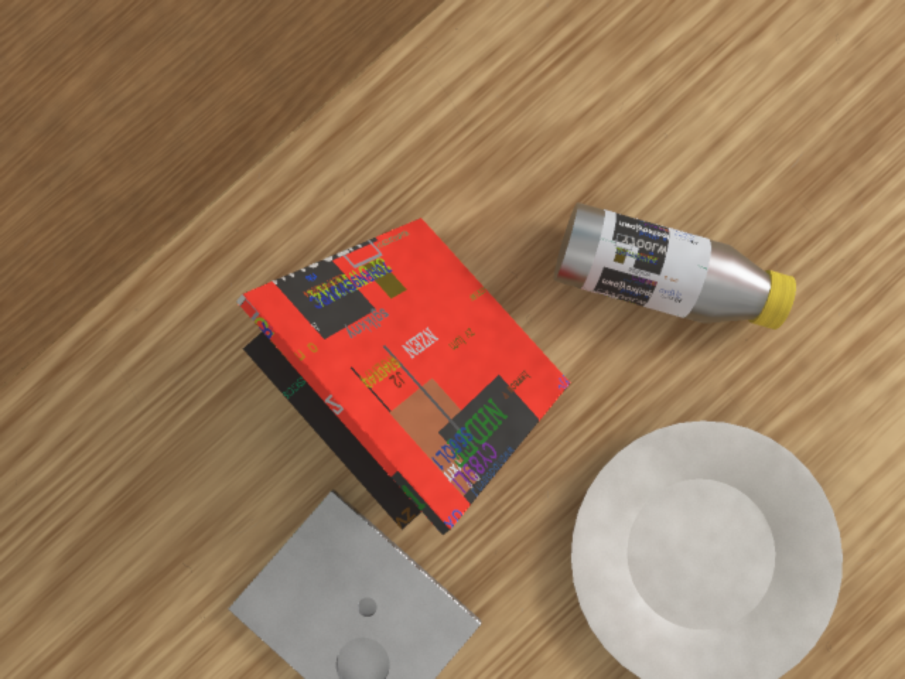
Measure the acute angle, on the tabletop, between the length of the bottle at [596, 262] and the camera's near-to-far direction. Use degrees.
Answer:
77 degrees.
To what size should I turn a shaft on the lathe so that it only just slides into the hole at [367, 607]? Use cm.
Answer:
1.0 centimeters.
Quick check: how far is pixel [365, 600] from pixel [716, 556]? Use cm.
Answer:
19.5 centimeters.
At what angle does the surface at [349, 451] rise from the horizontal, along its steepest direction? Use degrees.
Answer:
0 degrees.
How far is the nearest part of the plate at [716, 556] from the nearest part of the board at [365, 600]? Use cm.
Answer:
5.4 centimeters.
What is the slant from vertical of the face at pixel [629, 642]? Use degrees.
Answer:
77 degrees.
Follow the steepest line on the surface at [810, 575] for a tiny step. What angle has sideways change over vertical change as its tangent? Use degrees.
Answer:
77 degrees.
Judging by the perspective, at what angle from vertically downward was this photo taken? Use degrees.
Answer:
4 degrees.
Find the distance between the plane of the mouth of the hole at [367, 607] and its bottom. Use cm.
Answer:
0.5 centimeters.
